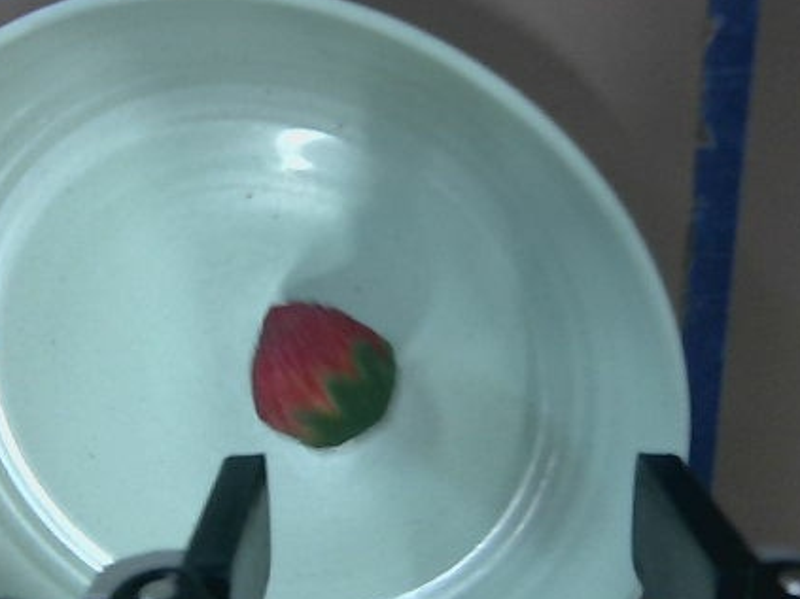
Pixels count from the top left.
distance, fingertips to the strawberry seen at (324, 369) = 0.048 meters
